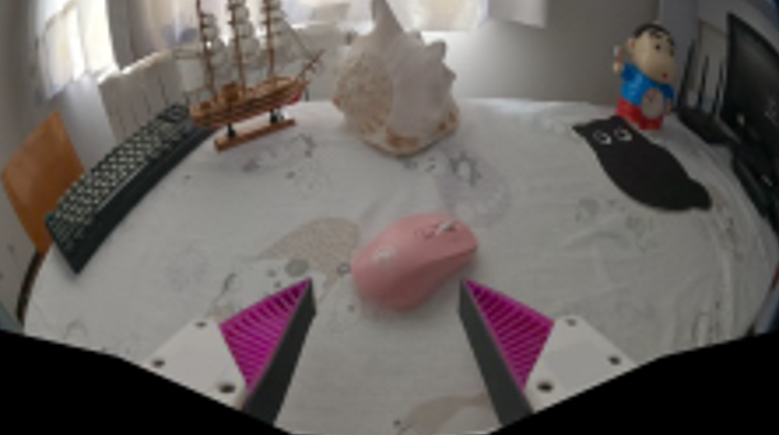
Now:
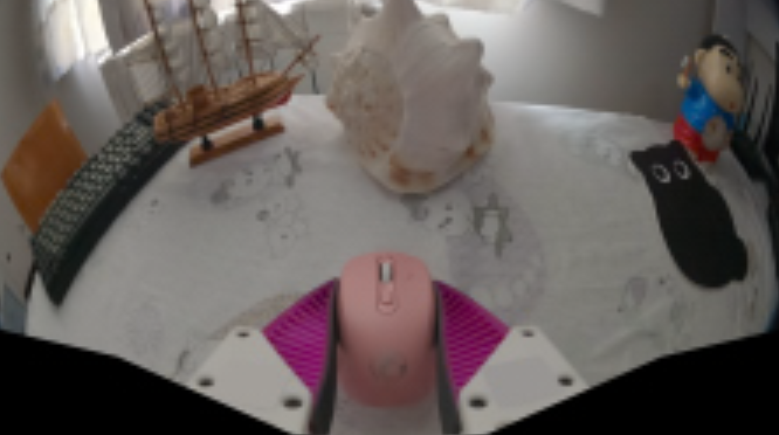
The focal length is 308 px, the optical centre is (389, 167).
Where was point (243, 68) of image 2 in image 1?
[265, 72]
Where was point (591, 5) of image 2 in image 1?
[535, 19]
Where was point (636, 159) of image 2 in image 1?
[579, 129]
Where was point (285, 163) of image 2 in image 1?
[302, 142]
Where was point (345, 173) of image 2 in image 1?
[351, 146]
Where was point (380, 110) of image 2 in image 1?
[377, 95]
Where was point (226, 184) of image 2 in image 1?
[254, 159]
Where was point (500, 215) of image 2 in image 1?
[470, 164]
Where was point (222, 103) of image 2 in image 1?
[251, 97]
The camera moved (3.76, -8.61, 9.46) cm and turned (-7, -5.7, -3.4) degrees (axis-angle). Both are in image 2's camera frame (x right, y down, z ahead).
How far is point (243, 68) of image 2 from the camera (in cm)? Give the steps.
In image 1: (265, 72)
Lens distortion: too large to triangulate
Estimated depth ~ 32.4 cm
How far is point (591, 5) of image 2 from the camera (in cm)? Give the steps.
In image 1: (535, 19)
Lens distortion: too large to triangulate
Estimated depth ~ 41.0 cm
